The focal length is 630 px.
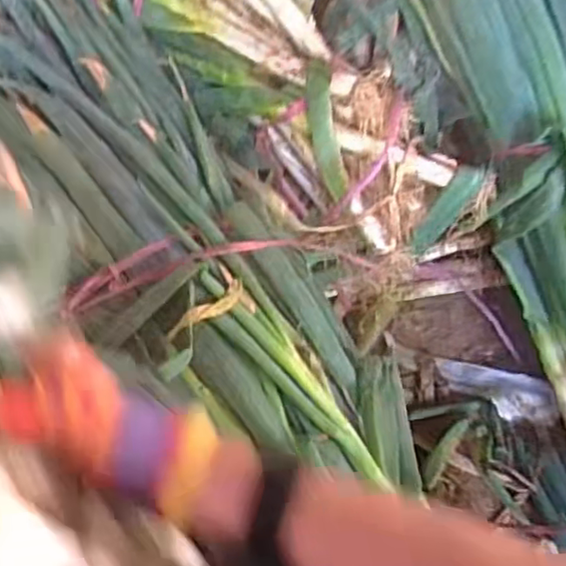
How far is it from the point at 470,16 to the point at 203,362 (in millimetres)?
513

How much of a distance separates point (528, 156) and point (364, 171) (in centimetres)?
17.0

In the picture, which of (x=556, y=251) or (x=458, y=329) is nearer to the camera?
(x=556, y=251)

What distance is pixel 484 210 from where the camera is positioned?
0.78 meters

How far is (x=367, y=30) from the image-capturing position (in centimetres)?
84.8

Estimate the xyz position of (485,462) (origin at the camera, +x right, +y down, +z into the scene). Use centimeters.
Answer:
(24.1, 23.2, 83.4)

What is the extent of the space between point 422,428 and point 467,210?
28.4cm

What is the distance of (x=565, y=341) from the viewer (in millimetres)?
805

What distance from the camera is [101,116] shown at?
69.1cm

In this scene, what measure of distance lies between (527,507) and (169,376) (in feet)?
1.64

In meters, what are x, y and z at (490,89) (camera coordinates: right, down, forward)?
(0.218, -0.207, 0.818)

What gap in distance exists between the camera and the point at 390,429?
2.195 ft

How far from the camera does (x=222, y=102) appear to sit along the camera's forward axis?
0.78 metres

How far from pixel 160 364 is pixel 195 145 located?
0.887 feet

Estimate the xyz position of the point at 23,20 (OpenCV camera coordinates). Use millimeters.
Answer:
(-313, -308, 746)

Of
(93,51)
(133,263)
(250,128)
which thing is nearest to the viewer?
(133,263)

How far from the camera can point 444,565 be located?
270mm

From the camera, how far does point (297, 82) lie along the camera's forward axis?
0.75 meters

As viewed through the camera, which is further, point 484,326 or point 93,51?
point 484,326

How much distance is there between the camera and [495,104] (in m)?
0.81

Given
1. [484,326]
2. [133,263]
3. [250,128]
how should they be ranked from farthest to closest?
1. [484,326]
2. [250,128]
3. [133,263]

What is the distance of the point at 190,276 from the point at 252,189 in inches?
6.68

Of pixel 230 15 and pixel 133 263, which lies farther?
pixel 230 15
